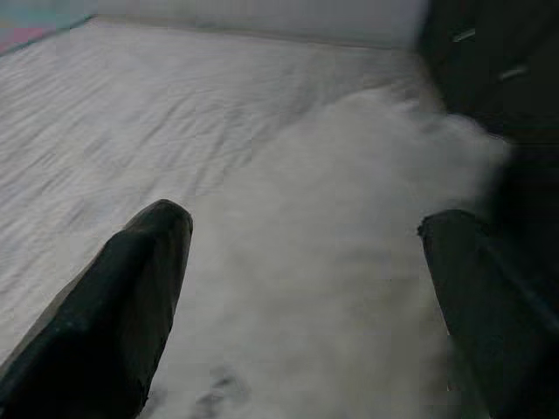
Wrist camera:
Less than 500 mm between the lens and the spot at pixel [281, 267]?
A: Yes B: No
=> A
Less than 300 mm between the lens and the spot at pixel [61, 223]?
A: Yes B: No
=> B
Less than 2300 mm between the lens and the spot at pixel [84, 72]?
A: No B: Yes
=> B
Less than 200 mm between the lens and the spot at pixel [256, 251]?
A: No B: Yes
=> A
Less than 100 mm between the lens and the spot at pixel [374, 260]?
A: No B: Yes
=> A
